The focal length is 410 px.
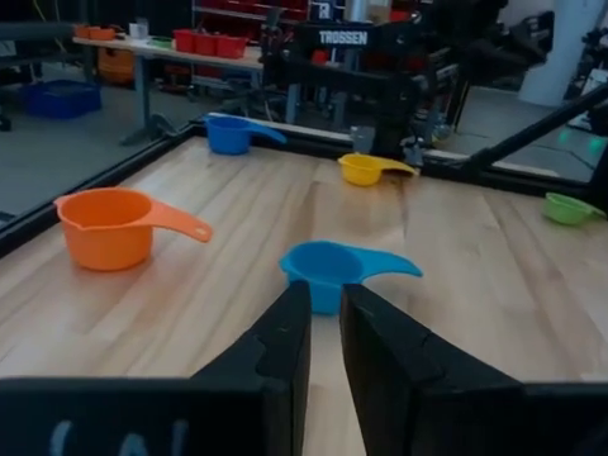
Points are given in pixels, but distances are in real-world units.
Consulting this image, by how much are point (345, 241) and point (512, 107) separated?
5064mm

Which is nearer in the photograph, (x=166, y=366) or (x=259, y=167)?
(x=166, y=366)

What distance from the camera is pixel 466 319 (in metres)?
0.390

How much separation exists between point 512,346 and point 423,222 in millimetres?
234

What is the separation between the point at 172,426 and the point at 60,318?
34.5cm

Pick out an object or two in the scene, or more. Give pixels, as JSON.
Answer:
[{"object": "light blue cup", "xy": [327, 274]}]

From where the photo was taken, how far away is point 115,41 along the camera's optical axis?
2.963m

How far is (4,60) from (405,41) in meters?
3.800

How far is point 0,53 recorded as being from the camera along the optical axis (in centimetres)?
332.0

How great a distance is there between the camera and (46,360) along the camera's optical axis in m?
0.283

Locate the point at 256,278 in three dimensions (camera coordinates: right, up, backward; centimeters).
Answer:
(-4.7, -4.9, -40.5)

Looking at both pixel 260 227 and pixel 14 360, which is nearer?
pixel 14 360

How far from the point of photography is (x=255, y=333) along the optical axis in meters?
0.074

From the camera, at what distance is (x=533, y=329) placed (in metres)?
0.390

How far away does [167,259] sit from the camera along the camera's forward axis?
41.3 cm

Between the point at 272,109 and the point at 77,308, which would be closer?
the point at 77,308

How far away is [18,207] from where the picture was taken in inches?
82.12

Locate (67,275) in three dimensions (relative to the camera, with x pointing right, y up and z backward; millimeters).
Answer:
(-218, -44, -369)
